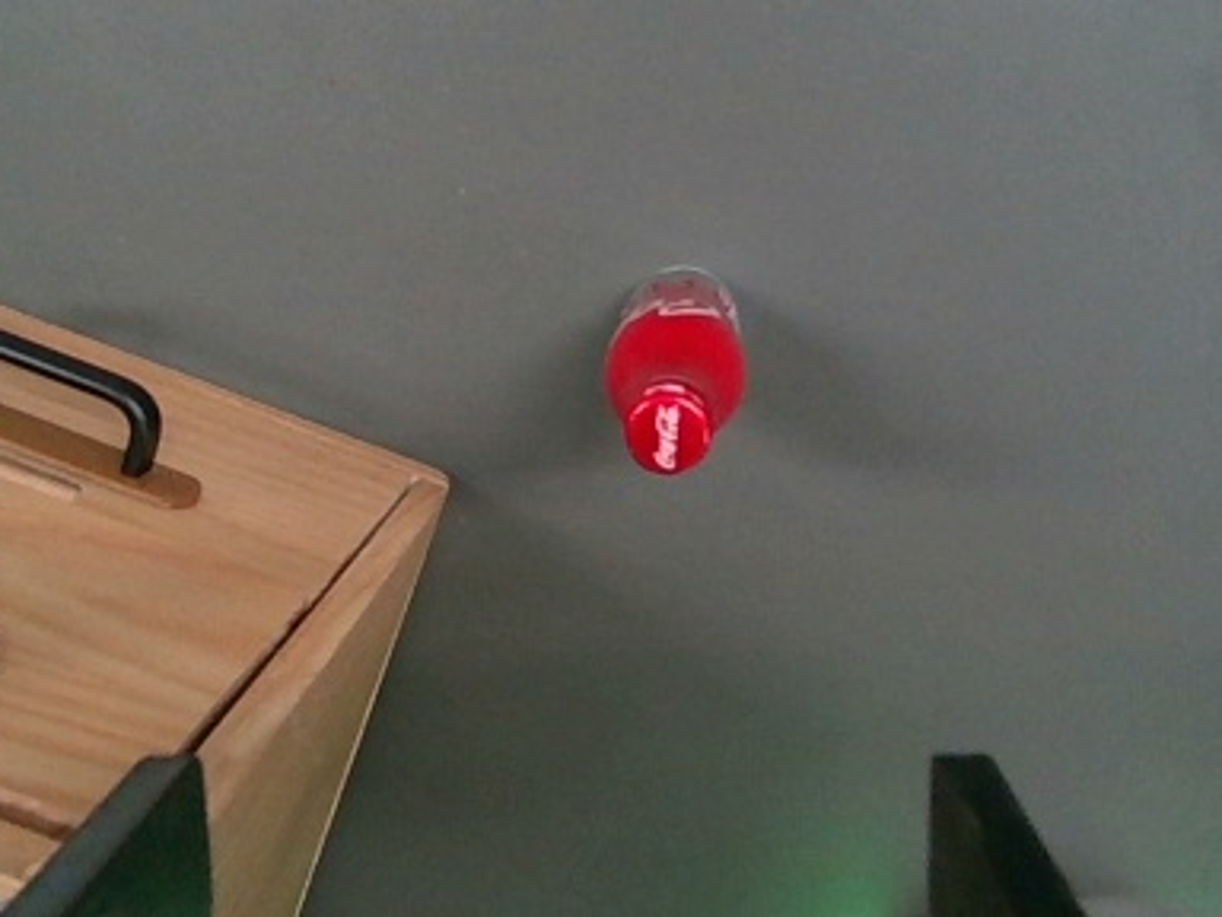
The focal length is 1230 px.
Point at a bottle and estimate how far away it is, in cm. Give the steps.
Pixel: (676, 348)
Endpoints: (606, 370), (743, 370)
Size in the image = 743 − 606 = 137 px
True size ≈ 5.1 cm
Distance = focal length × true size / size in the image = 1230 × 5.1 / 137 = 45.8 cm
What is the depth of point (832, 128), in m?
0.539
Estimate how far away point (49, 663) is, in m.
0.319
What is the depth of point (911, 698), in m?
0.596
